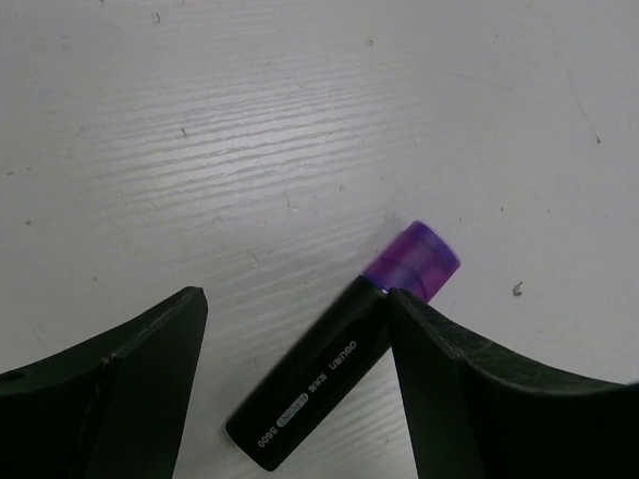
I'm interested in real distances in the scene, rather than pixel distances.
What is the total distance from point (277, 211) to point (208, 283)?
3.7cm

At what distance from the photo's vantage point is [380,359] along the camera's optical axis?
168mm

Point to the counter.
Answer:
[286, 113]

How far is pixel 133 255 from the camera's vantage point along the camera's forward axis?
0.146 m

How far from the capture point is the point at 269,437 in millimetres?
143

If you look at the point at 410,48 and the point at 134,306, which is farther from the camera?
the point at 410,48

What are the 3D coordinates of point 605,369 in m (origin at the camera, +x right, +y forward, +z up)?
(0.134, 0.199, -0.061)

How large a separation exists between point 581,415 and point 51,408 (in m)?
0.070

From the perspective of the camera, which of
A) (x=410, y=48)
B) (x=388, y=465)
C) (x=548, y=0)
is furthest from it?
(x=548, y=0)

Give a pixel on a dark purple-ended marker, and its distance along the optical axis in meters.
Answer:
(314, 385), 0.147 meters

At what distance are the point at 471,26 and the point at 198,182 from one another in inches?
5.61

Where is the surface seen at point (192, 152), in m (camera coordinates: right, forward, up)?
(-0.047, 0.155, 0.032)

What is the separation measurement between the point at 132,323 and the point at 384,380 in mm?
102

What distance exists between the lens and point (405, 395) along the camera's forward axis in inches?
4.81

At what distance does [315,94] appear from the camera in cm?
17.1

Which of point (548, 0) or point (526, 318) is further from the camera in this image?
point (548, 0)

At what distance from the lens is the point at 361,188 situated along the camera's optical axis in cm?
17.3

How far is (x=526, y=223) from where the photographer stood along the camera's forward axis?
7.63 inches

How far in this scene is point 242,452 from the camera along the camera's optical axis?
150 mm
